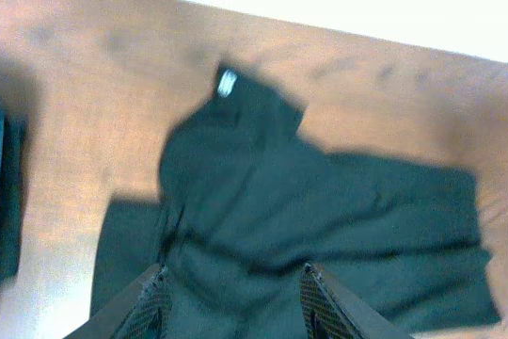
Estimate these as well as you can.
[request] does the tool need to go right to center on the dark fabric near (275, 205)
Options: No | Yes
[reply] Yes
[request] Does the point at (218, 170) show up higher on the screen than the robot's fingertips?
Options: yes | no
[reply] yes
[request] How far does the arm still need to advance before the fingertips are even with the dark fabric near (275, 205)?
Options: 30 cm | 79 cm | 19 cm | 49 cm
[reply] 30 cm
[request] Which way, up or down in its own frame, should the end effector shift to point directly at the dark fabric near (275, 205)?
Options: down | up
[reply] down
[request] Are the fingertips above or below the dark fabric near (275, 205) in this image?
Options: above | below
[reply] below
